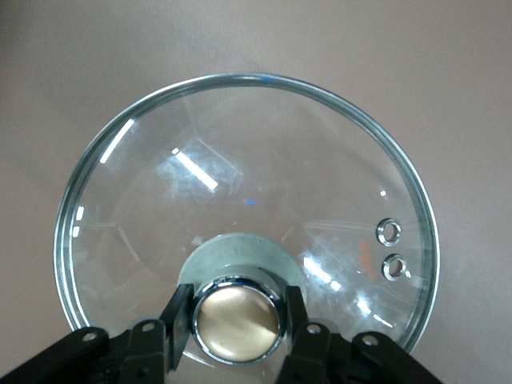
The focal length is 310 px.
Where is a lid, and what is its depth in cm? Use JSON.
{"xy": [301, 170], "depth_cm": 26.3}
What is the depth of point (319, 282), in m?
0.240
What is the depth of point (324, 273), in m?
0.241
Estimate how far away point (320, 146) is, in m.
0.252
